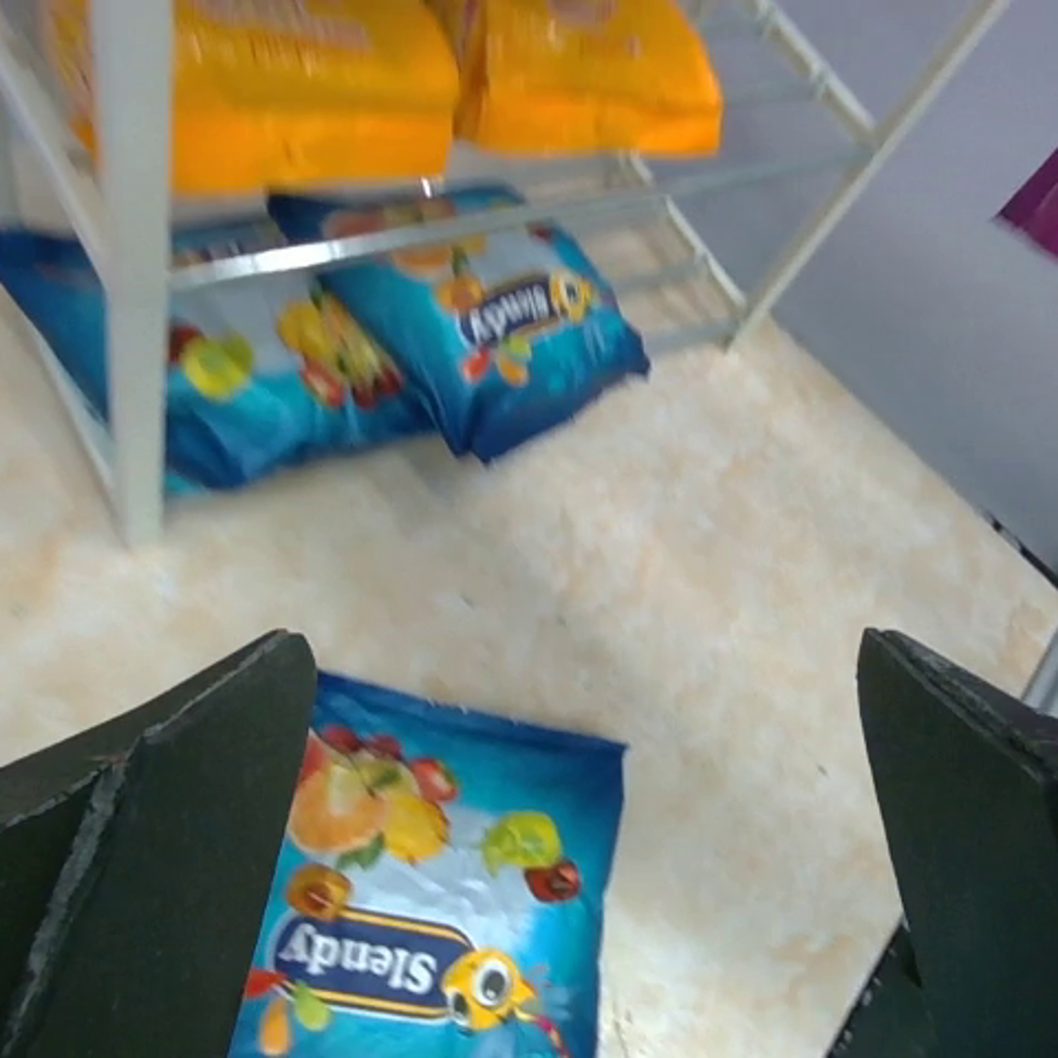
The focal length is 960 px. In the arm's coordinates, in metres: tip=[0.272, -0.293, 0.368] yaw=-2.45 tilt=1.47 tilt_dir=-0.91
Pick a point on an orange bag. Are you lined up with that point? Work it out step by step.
Orange bag: at (591, 78)
Where the gripper would land if lowered straight down: (337, 968)
Error right in the image ≈ 0.035 m
Error up in the image ≈ 0.337 m
Image right, in the arm's axes = (cos(yaw), sin(yaw)) = (cos(-2.45), sin(-2.45)) = (-0.770, -0.638)
Image up, in the arm's axes = (-sin(yaw), cos(yaw)) = (0.638, -0.770)
Move = error right × image right + error up × image up = 0.035 × (-0.770, -0.638) + 0.337 × (0.638, -0.770) = (0.188, -0.282) m
New position = tip + move = (0.272, -0.293) + (0.188, -0.282) = (0.460, -0.575) m
Length of the move = √(0.188² + (-0.282)²) = 0.339 m
Lined up (within 0.02 m)? 0.339 ≥ 0.02, so no
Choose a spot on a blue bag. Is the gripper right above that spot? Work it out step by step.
Blue bag: at (285, 386)
Where the gripper would land if lowered straight down: (337, 968)
Error right in the image ≈ -0.069 m
Error up in the image ≈ 0.263 m
Image right, in the arm's axes = (cos(yaw), sin(yaw)) = (cos(-2.45), sin(-2.45)) = (-0.770, -0.638)
Image up, in the arm's axes = (-sin(yaw), cos(yaw)) = (0.638, -0.770)
Move = error right × image right + error up × image up = -0.069 × (-0.770, -0.638) + 0.263 × (0.638, -0.770) = (0.221, -0.158) m
New position = tip + move = (0.272, -0.293) + (0.221, -0.158) = (0.493, -0.451) m
Length of the move = √(0.221² + (-0.158)²) = 0.272 m
Lined up (within 0.02 m)? 0.272 ≥ 0.02, so no
